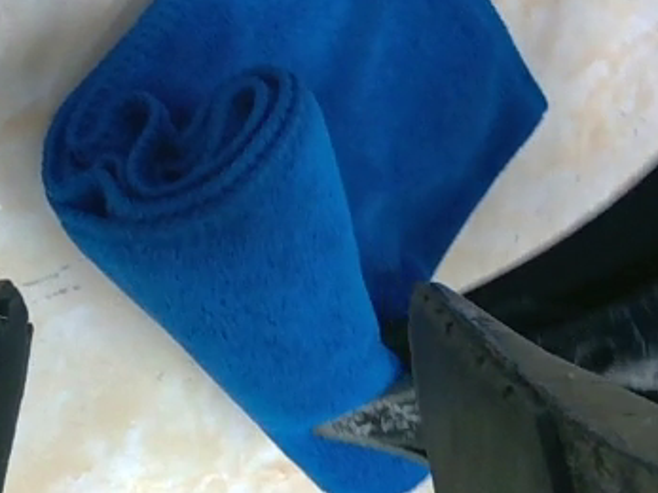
how far apart the surface at (452, 325) and the dark blue towel at (291, 179)
A: 30 mm
B: 59 mm
=> B
Let me check the distance from the surface at (150, 330) to the surface at (531, 347).
A: 140 mm
B: 275 mm
C: 36 mm
D: 71 mm
=> A
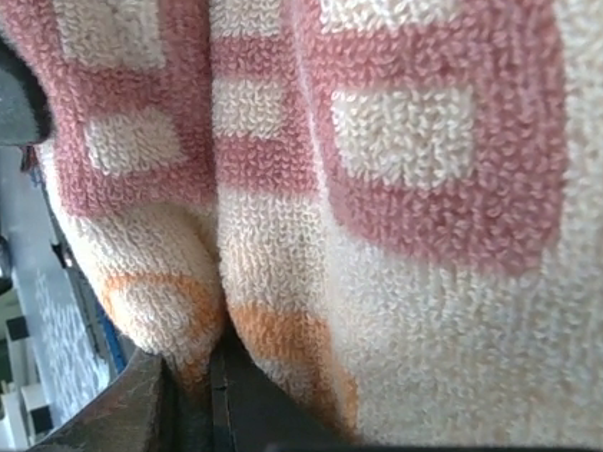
how far apart the cloth at (473, 116) and the surface at (198, 358)
A: 134 mm
B: 69 mm
=> B
Let me check the distance from the surface at (334, 80) to the surface at (338, 429).
A: 55 mm
B: 38 mm
C: 113 mm
D: 79 mm
=> A
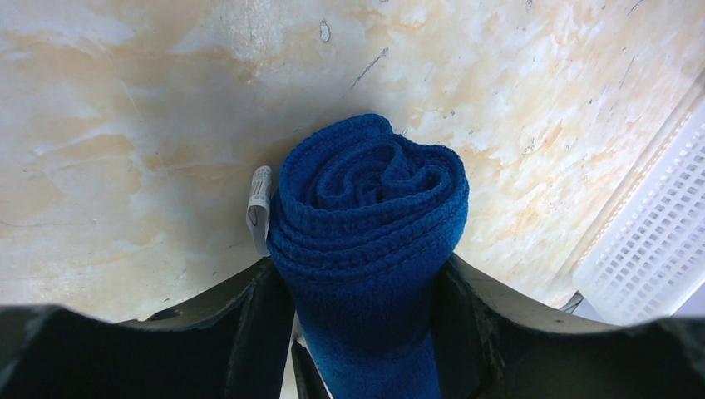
how far apart the white tag at (259, 200) and the dark blue towel at (367, 241)
A: 10 mm
B: 23 mm
C: 15 mm
D: 35 mm
=> D
Let me check the distance from the surface at (354, 342) to the surface at (252, 159).
A: 33 mm
B: 70 mm
=> B
